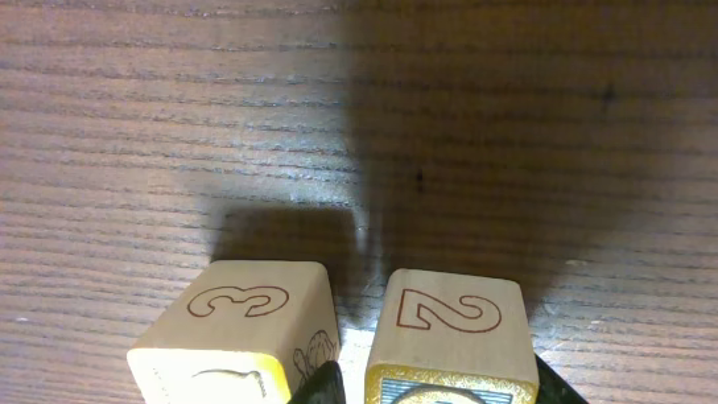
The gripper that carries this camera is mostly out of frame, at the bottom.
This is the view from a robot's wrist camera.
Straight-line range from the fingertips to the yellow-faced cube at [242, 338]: 4.0 centimetres.
